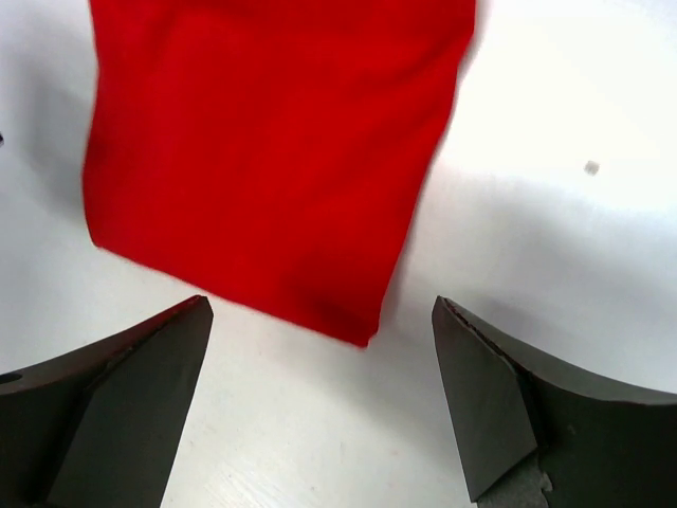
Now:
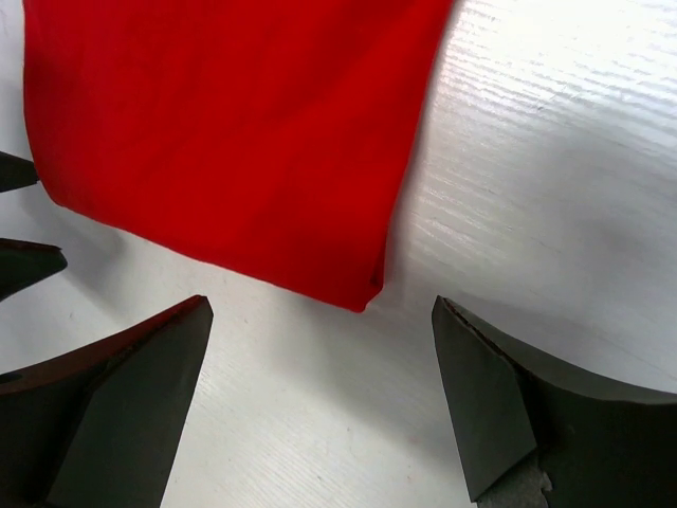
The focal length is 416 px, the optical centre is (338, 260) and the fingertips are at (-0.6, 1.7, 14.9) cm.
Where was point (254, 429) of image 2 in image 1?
[257, 446]
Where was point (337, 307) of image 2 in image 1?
[344, 342]
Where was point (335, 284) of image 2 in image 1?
[346, 323]
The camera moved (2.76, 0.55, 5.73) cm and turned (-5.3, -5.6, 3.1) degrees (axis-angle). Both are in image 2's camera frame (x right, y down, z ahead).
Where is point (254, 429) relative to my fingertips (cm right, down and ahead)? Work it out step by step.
In image 1: (257, 446)
Lens distortion: small
With the camera's turn undone = (257, 446) rotated by (5.3, 5.6, -3.1) degrees = (309, 402)
Shift in x = 309 - 254 = 55 px
Pixels from centre = 309 - 338 = -29 px
Depth = (focal length × move right - pixels from centre × move ahead) / shift = (416 × 2.76 - (-29) × 5.73) / 55 = (1148.16 - (-166.17)) / 55 = 1314.33 / 55 = 23.9 cm
Right of the camera = (x - centre x) × depth / focal length = (254 - 338) × 23.9 / 416 = -4.8 cm
Down from the camera = (y - centre y) × depth / focal length = (429 - 260) × 23.9 / 416 = 9.7 cm
Offset = (right, down, depth) - fingertips = (-4.8, 9.7, 23.9) - (-0.6, 1.7, 14.9) = (-4.2, 8.0, 9.0) cm
Between the fingers? no
